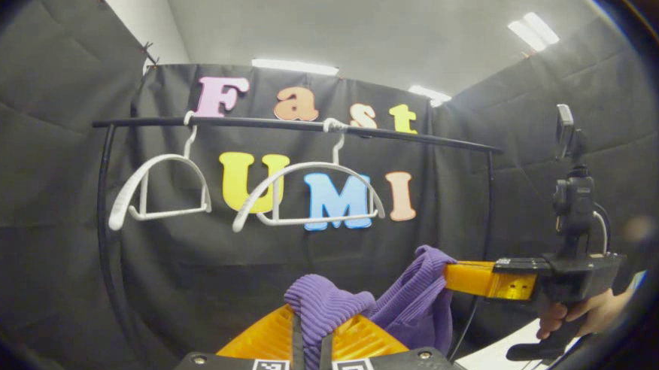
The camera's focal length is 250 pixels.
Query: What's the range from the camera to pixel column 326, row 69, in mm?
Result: 2812 millimetres
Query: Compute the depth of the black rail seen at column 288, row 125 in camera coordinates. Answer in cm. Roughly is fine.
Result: 42 centimetres
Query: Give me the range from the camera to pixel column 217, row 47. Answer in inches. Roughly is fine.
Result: 88 inches
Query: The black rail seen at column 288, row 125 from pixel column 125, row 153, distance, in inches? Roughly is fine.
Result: 39 inches
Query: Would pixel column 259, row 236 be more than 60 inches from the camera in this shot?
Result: no
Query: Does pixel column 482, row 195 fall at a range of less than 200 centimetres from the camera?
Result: yes
